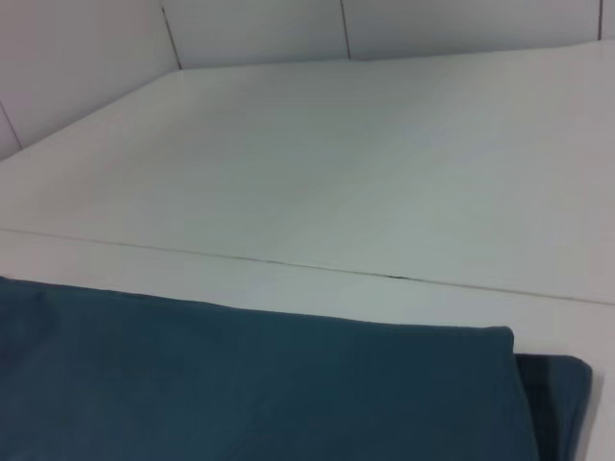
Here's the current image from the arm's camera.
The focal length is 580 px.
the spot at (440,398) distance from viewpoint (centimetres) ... 33.0
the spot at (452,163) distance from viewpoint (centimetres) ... 60.5
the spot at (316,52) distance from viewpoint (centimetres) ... 105.1
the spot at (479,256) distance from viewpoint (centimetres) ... 45.3
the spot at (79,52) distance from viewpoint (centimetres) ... 101.9
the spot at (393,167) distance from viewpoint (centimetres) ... 62.3
